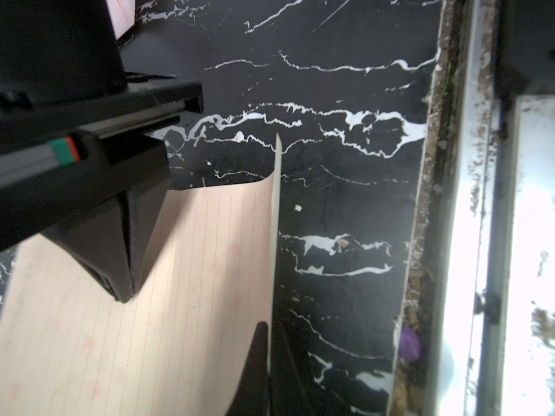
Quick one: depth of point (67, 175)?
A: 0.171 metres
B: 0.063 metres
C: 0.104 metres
B: 0.063 metres

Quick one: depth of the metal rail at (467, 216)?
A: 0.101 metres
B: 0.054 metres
A: 0.101 metres

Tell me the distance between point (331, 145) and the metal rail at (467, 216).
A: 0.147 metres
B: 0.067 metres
B: 0.067 metres

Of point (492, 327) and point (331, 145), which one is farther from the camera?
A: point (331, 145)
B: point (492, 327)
A: point (331, 145)

